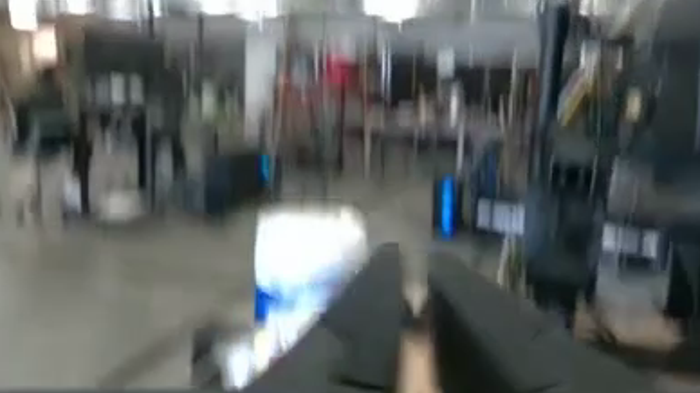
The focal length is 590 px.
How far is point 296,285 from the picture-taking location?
0.527m

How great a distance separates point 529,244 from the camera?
791mm

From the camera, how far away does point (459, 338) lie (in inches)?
3.29

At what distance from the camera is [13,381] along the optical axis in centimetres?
217.7

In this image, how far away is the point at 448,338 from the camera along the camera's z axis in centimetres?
9.0

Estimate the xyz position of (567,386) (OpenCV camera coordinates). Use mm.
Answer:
(22, 19, 59)

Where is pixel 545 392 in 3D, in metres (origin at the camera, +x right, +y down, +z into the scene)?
(0.020, 0.020, 0.059)

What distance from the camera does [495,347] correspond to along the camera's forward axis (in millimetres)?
70

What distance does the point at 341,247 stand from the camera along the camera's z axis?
0.533 metres

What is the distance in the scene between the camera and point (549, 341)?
0.226 feet

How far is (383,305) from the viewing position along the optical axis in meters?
0.080
